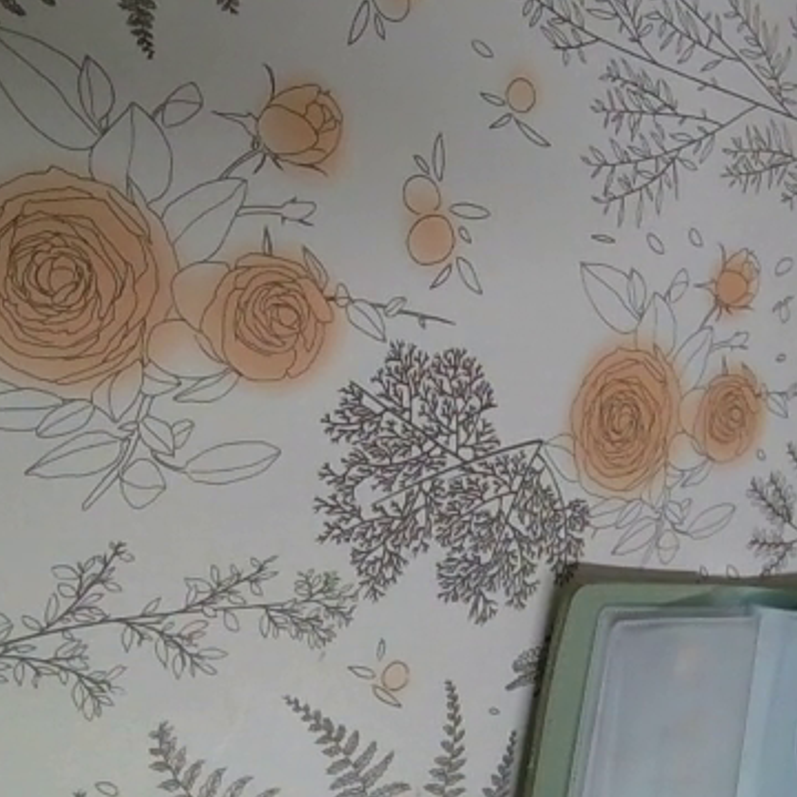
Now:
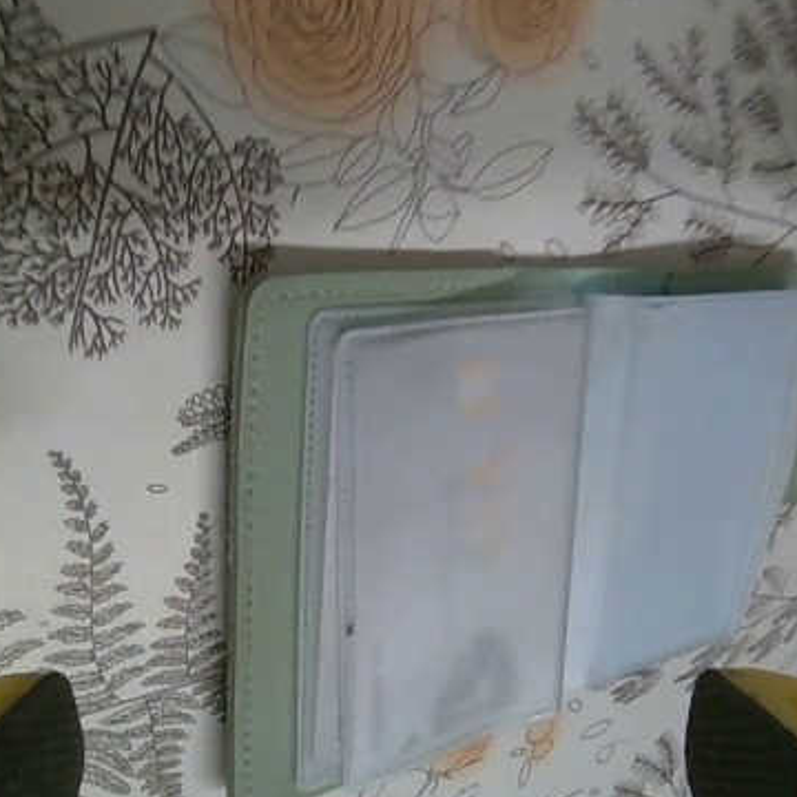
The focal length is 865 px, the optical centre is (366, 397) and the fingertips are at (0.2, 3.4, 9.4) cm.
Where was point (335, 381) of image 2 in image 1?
[607, 652]
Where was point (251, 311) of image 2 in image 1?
[572, 603]
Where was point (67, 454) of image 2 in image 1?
[454, 683]
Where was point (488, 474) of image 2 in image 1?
[687, 727]
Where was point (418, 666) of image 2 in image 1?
out of view
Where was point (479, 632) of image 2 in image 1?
out of view
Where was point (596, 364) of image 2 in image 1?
[759, 656]
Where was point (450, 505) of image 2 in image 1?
[662, 748]
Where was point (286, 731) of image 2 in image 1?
out of view
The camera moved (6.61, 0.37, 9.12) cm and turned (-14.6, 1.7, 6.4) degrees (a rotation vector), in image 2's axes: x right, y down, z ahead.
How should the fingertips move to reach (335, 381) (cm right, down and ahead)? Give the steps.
Match in image 1: (607, 652)
Lens distortion: small
Without the rotation = (607, 652) rotated by (14.6, -1.7, -6.4) degrees = (585, 399)
Shift in x = 585 - 335 = 250 px
Pixels from centre = 585 - 366 = 219 px
Depth = (focal length × move right - pixels from centre × move ahead) / shift = (865 × 6.61 - 219 × 9.12) / 250 = (5717.65 - 1997.28) / 250 = 3720.37 / 250 = 14.9 cm
Right of the camera = (x - centre x) × depth / focal length = (335 - 366) × 14.9 / 865 = -0.5 cm
Down from the camera = (y - centre y) × depth / focal length = (381 - 397) × 14.9 / 865 = -0.3 cm
From the fingertips = (right, down, depth) - fingertips = (-0.5, -0.3, 14.9) - (0.2, 3.4, 9.4) = (-0.7, -3.7, 5.5) cm
If I closed now, would that point be between the fingertips? no
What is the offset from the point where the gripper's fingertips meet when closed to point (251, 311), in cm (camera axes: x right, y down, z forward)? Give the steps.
Match in image 1: (572, 603)
Lens distortion: small
Without the rotation = (572, 603) rotated by (14.6, -1.7, -6.4) degrees = (549, 357)
Shift in x = 549 - 251 = 298 px
Pixels from centre = 549 - 366 = 183 px
Depth = (focal length × move right - pixels from centre × move ahead) / shift = (865 × 6.61 - 183 × 9.12) / 298 = (5717.65 - 1668.96) / 298 = 4048.69 / 298 = 13.6 cm
Right of the camera = (x - centre x) × depth / focal length = (251 - 366) × 13.6 / 865 = -1.8 cm
Down from the camera = (y - centre y) × depth / focal length = (311 - 397) × 13.6 / 865 = -1.4 cm
From the fingertips = (right, down, depth) - fingertips = (-1.8, -1.4, 13.6) - (0.2, 3.4, 9.4) = (-2.0, -4.8, 4.2) cm
If I closed now, would that point be between the fingertips? no
